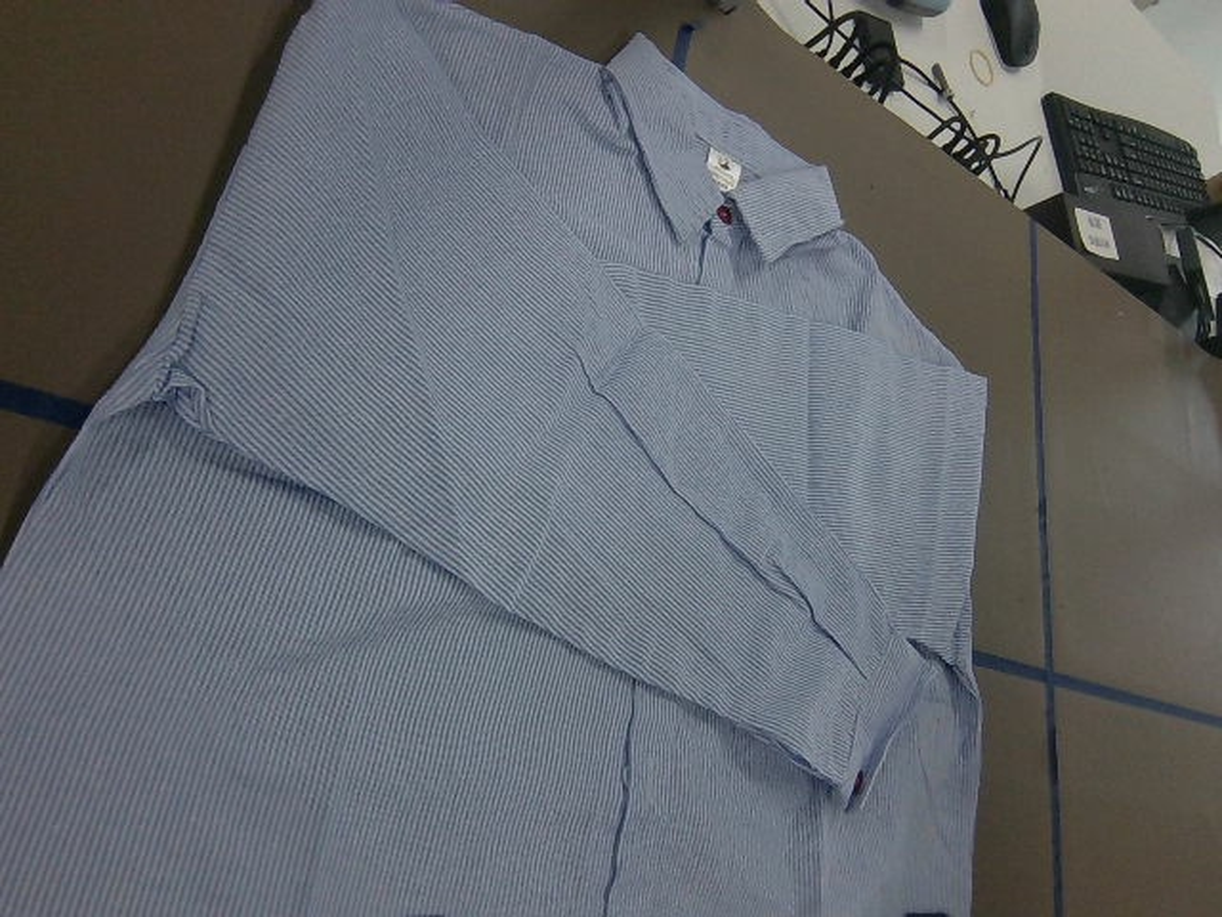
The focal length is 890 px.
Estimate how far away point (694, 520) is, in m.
0.478
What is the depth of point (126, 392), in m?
0.318
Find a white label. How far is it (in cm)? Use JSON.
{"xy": [1093, 224], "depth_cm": 95.4}
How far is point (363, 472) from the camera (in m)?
0.372
